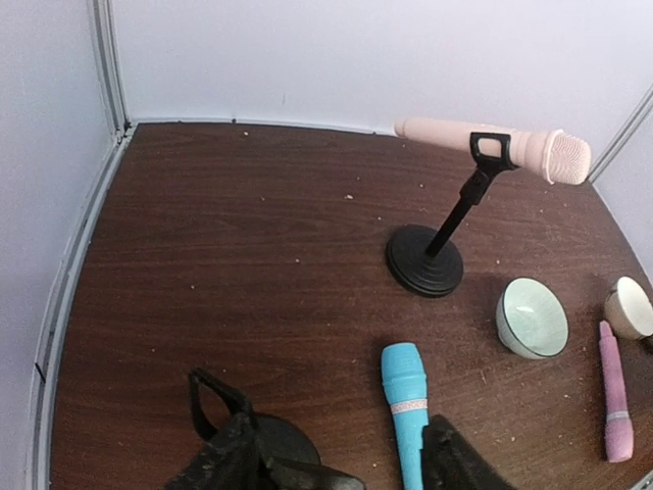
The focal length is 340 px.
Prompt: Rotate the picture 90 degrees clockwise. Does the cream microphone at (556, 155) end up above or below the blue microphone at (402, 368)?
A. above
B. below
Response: B.

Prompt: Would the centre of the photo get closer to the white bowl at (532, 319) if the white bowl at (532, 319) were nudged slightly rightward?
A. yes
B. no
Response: B.

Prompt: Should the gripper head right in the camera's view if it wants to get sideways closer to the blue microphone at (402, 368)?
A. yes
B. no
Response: A.

